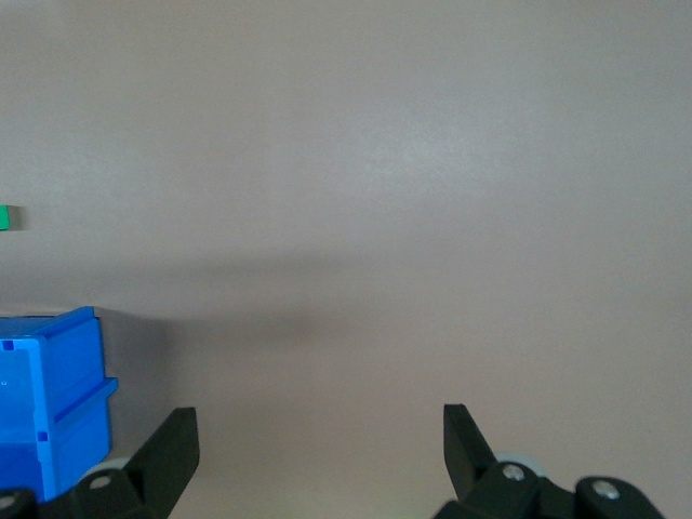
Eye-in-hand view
Can you estimate how far the empty blue bin near (54, 401) is from the green cube near (5, 220)? Round it. Use a full sentence.

The distance separating the green cube near (5, 220) and the empty blue bin near (54, 401) is roughly 11 in.

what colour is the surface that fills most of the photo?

it's a greyish beige.

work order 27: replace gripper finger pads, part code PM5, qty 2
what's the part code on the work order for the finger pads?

the part code is PM5.

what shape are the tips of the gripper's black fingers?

tapered and angular

Is the camera more than 50 in away from the green cube near (5, 220)? Reply YES or NO.

NO

Could you estimate how far the empty blue bin near (54, 401) is from the camera? Round it. Use a full sentence.

The camera sees the empty blue bin near (54, 401) at a depth of 21 in.

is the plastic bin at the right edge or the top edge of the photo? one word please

left

